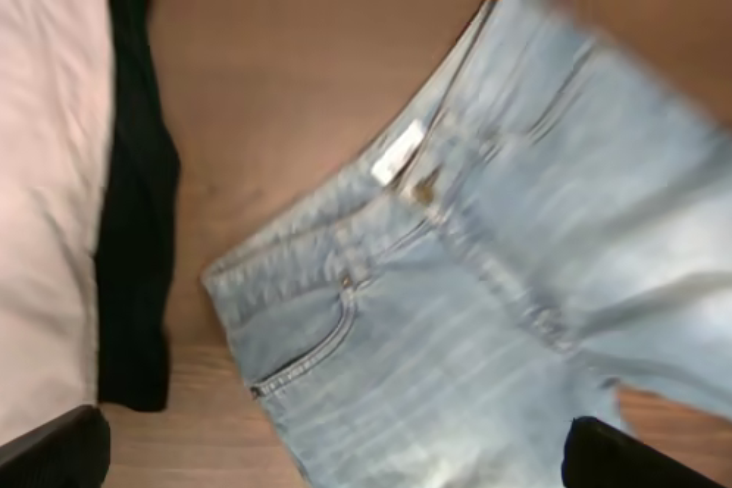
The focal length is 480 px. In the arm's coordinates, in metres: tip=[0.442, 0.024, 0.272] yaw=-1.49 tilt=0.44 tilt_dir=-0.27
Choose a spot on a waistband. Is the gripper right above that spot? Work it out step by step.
Waistband: at (316, 249)
Where the gripper would land: (281, 293)
Gap right in the picture ≈ 0.028 m
Gap up in the picture ≈ 0.035 m
Picture right, in the arm's axes = (cos(yaw), sin(yaw)) = (cos(-1.49), sin(-1.49)) = (0.081, -0.997)
Picture up, in the arm's axes = (-sin(yaw), cos(yaw)) = (0.997, 0.081)
Move = gap right · picture right + gap up · picture up = 0.028 · (0.081, -0.997) + 0.035 · (0.997, 0.081) = (0.037, -0.025) m
New position = tip + move = (0.442, 0.024) + (0.037, -0.025) = (0.479, -0.001) m
Distance to move = √(0.037² + (-0.025)²) = 0.045 m
Lined up (within 0.02 m)? 0.045 ≥ 0.02, so no
